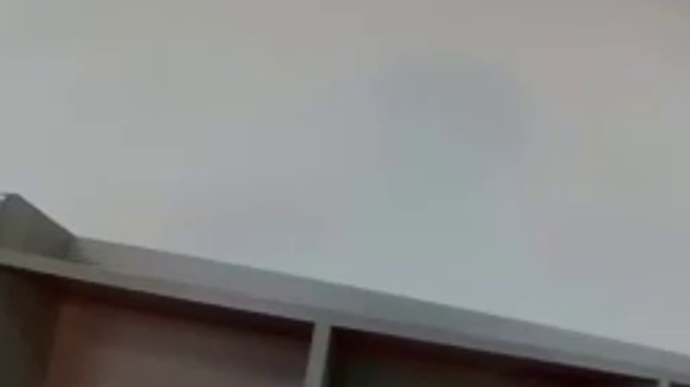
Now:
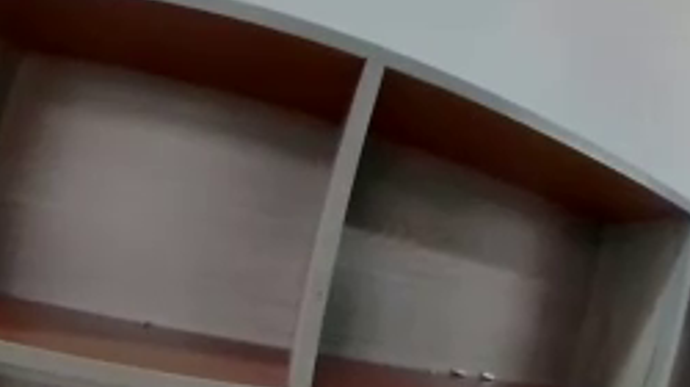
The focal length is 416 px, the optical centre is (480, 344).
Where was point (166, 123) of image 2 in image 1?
[181, 354]
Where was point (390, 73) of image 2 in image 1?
[338, 330]
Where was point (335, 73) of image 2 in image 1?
[294, 324]
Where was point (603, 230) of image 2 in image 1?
out of view
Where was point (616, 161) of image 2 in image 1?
[556, 353]
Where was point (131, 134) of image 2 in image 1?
[153, 364]
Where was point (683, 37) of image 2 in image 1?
[642, 180]
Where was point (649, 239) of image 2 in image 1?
out of view
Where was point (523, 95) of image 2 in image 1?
[485, 284]
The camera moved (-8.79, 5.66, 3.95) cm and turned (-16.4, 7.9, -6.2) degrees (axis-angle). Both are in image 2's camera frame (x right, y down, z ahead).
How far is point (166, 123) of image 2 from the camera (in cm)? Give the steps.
Match in image 1: (181, 354)
Lens distortion: too large to triangulate
Depth: about 26.6 cm
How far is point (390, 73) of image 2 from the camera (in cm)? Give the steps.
Match in image 1: (338, 330)
Lens distortion: too large to triangulate
Depth: about 22.7 cm
